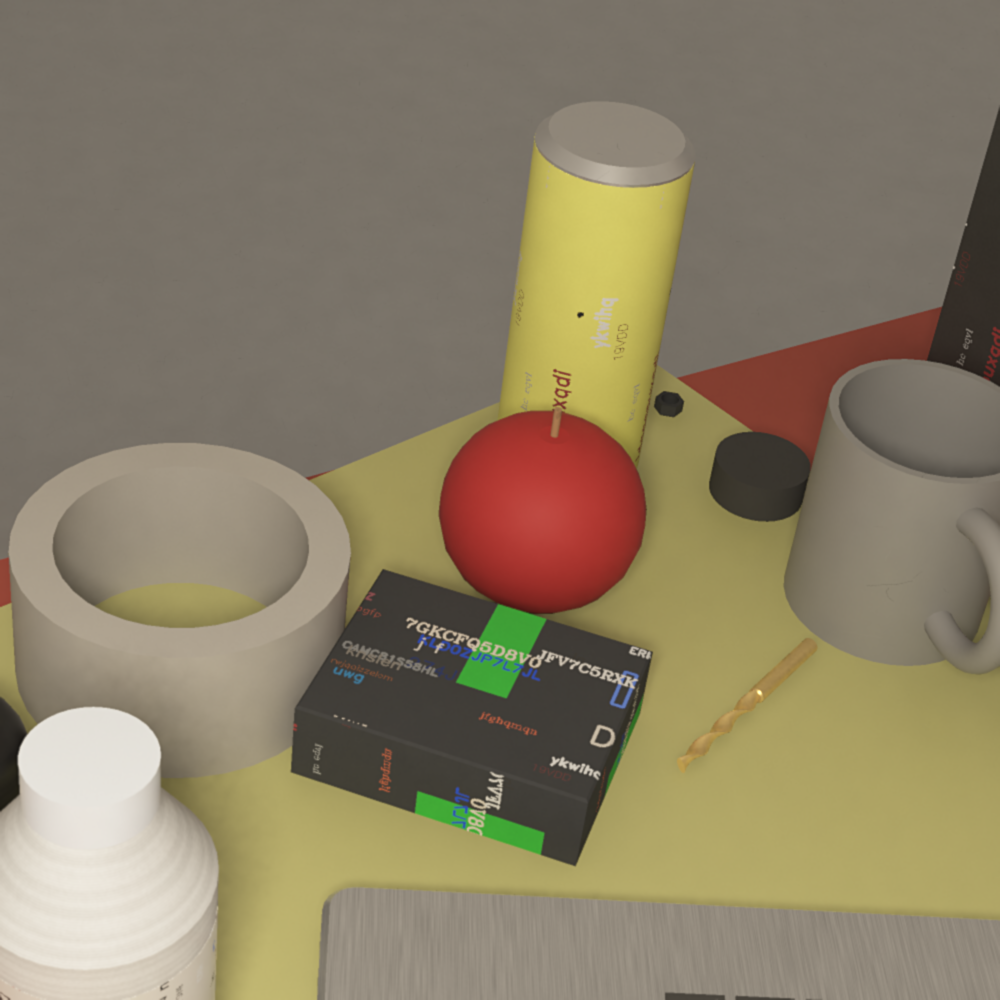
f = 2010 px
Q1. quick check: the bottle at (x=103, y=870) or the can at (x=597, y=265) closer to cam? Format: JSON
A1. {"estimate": "bottle"}

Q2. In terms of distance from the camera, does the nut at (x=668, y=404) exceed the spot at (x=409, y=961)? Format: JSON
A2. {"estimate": true}

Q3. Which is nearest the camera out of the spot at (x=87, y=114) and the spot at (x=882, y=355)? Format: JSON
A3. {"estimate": "spot at (x=882, y=355)"}

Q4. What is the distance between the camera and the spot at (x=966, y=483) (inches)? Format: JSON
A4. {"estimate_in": 24.4}

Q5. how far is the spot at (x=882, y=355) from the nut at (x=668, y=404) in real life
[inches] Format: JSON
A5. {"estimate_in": 4.4}

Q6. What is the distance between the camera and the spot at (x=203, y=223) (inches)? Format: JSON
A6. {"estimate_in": 99.6}

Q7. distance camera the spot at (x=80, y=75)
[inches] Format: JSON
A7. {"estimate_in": 110.5}

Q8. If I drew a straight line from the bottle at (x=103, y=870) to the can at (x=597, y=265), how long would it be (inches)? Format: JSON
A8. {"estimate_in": 11.7}

